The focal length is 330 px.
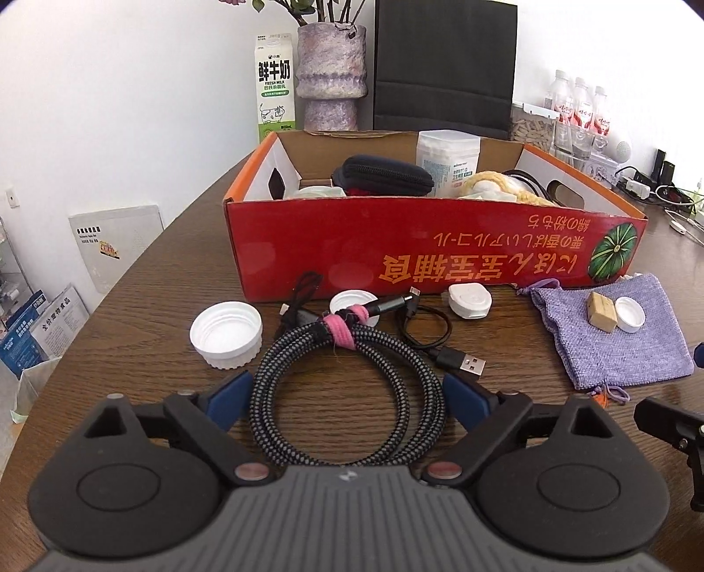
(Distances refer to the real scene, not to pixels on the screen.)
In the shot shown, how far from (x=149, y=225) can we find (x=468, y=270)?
0.92 metres

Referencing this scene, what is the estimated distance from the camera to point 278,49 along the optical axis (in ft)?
1.55

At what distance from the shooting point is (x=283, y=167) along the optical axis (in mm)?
324

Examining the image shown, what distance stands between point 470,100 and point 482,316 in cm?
49.5

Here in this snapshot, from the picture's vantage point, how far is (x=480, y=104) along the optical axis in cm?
49.7

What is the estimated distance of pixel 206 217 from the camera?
328mm

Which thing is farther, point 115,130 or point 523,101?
point 115,130

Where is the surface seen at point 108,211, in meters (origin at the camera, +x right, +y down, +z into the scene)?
(-0.742, -0.255, 0.786)

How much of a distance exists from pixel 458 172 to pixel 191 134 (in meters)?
0.67

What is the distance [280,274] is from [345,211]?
5.7cm

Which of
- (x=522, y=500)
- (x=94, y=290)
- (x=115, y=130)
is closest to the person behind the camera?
(x=522, y=500)

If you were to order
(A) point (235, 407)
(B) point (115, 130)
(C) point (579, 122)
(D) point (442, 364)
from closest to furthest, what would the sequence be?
(A) point (235, 407) < (D) point (442, 364) < (C) point (579, 122) < (B) point (115, 130)

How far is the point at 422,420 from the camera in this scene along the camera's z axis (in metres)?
0.14

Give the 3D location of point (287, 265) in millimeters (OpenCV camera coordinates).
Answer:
(-37, -17, 193)

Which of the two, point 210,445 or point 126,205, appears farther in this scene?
point 126,205

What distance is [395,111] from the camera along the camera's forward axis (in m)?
0.53

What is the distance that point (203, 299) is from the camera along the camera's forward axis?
0.22m

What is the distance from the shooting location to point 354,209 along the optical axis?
172 millimetres

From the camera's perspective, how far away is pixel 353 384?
166 mm

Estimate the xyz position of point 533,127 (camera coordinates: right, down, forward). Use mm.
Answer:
(360, -328, 512)

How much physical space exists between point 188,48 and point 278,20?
22.1 cm

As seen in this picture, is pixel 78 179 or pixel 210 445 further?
pixel 78 179

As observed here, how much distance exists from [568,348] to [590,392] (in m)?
0.03
